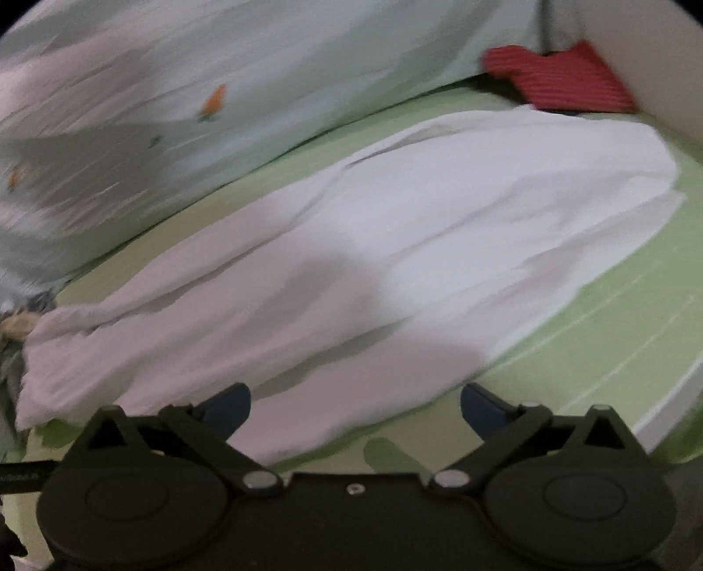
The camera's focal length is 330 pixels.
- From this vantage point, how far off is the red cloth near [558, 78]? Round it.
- approx. 16in
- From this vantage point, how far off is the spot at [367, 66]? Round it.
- approx. 16in
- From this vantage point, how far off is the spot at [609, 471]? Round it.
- approx. 2in
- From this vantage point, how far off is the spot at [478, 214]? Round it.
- approx. 11in
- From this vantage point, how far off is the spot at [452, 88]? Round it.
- approx. 21in
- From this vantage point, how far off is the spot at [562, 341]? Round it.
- approx. 8in
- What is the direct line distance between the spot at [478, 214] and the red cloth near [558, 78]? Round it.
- approx. 17in
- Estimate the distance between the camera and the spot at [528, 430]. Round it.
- approx. 3in
